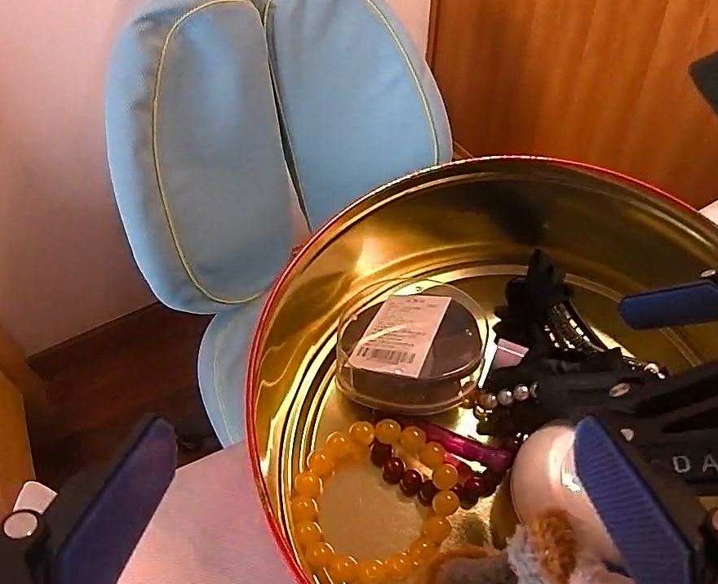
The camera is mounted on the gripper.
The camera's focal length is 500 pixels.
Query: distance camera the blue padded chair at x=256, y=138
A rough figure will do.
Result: 21 inches
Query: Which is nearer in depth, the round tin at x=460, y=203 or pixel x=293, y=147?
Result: the round tin at x=460, y=203
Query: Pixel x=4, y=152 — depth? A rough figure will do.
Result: 27 inches
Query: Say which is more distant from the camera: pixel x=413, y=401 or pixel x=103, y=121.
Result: pixel x=103, y=121
